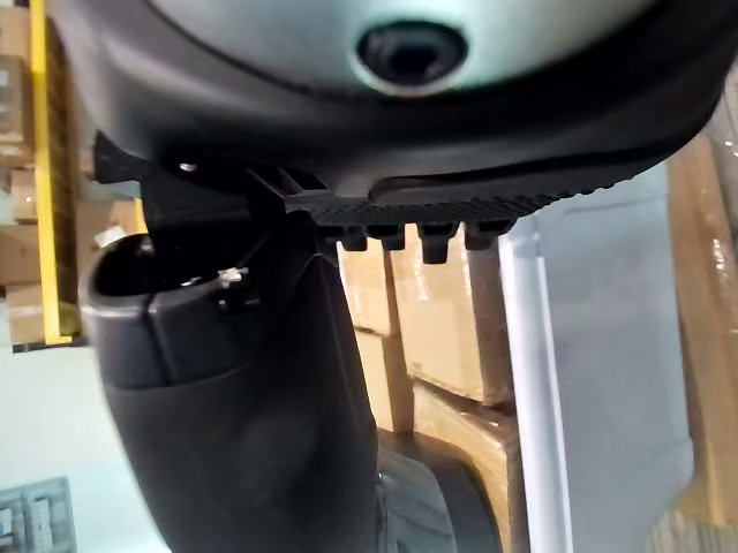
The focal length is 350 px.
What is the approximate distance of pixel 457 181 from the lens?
62 millimetres

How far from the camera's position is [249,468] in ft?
0.191

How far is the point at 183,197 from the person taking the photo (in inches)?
2.23

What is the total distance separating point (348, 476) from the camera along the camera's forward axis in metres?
0.074

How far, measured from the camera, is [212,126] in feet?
0.165

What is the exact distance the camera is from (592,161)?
5.7cm

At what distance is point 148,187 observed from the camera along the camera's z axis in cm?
5.6

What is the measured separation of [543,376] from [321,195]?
23.5cm

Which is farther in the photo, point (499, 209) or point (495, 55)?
point (499, 209)

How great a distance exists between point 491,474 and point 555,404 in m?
0.080

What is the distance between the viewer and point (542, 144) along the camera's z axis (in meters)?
0.053

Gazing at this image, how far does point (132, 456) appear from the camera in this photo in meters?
0.056

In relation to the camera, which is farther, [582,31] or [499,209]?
[499,209]

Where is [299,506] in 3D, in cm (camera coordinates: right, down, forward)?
(-1.4, 4.1, 6.4)

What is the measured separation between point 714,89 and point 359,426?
0.278 feet

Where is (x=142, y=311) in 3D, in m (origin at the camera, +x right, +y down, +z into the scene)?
(-0.031, 0.004, 0.047)

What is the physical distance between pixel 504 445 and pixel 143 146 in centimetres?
29.7

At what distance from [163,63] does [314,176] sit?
0.025 meters

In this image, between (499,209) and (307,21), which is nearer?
(307,21)

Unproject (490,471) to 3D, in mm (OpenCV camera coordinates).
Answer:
(93, 154, 283)
